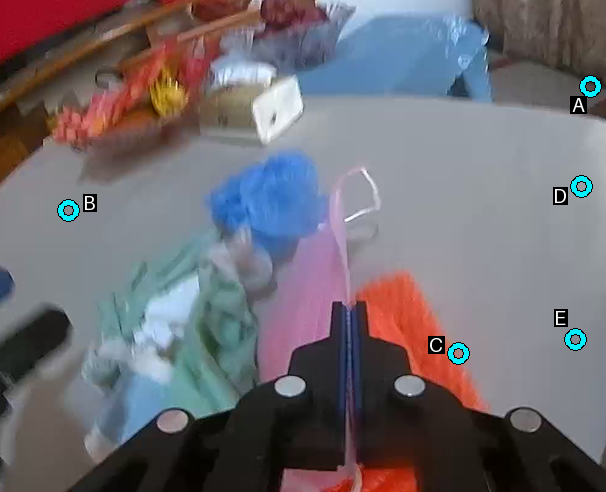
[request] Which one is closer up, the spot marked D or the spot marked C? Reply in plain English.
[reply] The spot marked C is in front.
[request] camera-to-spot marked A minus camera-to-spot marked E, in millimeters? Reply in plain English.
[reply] The spot marked A sits 1138 millimeters further back.
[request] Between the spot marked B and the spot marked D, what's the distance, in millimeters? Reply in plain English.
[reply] Somewhere around 626 millimeters.
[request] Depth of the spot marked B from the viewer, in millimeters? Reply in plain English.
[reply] Roughly 475 millimeters from the viewpoint.
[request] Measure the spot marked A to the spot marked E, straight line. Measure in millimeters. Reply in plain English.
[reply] Looks like 1882 millimeters.
